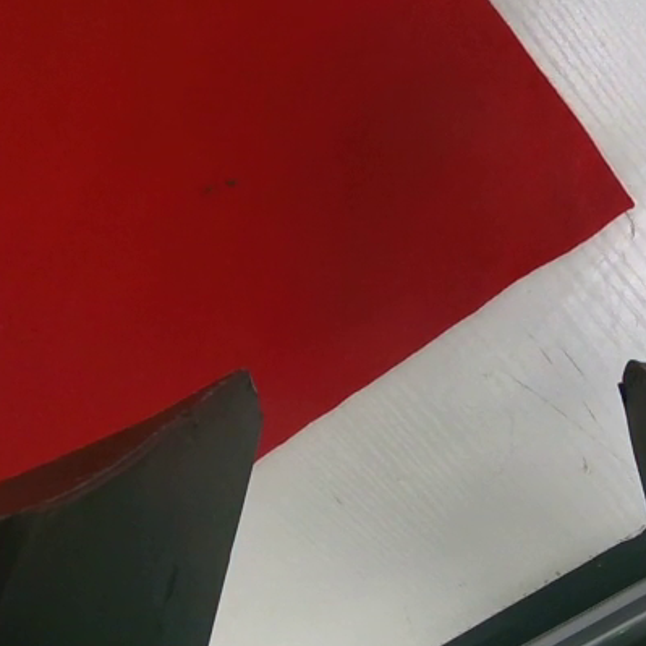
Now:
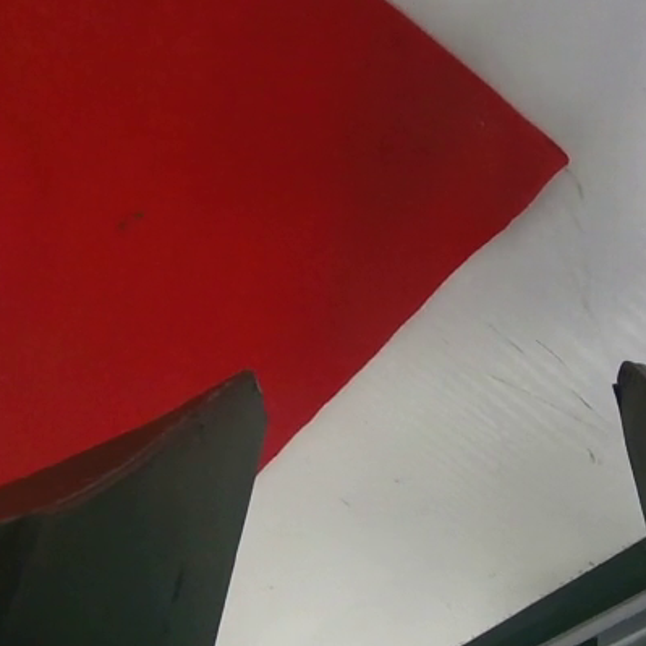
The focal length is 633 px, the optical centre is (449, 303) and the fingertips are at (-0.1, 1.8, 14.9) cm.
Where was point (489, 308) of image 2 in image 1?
[530, 318]
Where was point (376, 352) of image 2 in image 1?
[418, 349]
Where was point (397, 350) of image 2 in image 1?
[436, 349]
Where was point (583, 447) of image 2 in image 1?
[579, 456]
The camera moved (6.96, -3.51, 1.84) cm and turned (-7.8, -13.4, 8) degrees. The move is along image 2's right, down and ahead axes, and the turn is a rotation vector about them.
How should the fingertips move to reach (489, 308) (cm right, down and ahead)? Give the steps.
Same point in image 1: (530, 318)
Lens distortion: small
With the camera's turn undone = (530, 318) rotated by (7.8, 13.4, -8) degrees = (684, 207)
Shift in x = 684 - 489 = 195 px
Pixels from centre = 684 - 449 = 235 px
Depth = (focal length × move right - pixels from centre × move ahead) / shift = (633 × 6.96 - 235 × 1.84) / 195 = (4405.68 - 432.4) / 195 = 3973.28 / 195 = 20.4 cm
Right of the camera = (x - centre x) × depth / focal length = (489 - 449) × 20.4 / 633 = 1.3 cm
Down from the camera = (y - centre y) × depth / focal length = (308 - 303) × 20.4 / 633 = 0.2 cm
From the fingertips = (right, down, depth) - fingertips = (1.3, 0.2, 20.4) - (-0.1, 1.8, 14.9) = (1.4, -1.6, 5.5) cm
Between the fingers? no
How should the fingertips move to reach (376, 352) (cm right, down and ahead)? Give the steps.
Same point in image 1: (418, 349)
Lens distortion: small
With the camera's turn undone = (418, 349) rotated by (7.8, 13.4, -8) degrees = (568, 256)
Shift in x = 568 - 376 = 192 px
Pixels from centre = 568 - 449 = 119 px
Depth = (focal length × move right - pixels from centre × move ahead) / shift = (633 × 6.96 - 119 × 1.84) / 192 = (4405.68 - 218.96) / 192 = 4186.72 / 192 = 21.8 cm
Right of the camera = (x - centre x) × depth / focal length = (376 - 449) × 21.8 / 633 = -2.5 cm
Down from the camera = (y - centre y) × depth / focal length = (352 - 303) × 21.8 / 633 = 1.7 cm
From the fingertips = (right, down, depth) - fingertips = (-2.5, 1.7, 21.8) - (-0.1, 1.8, 14.9) = (-2.4, -0.1, 6.9) cm
Between the fingers? no
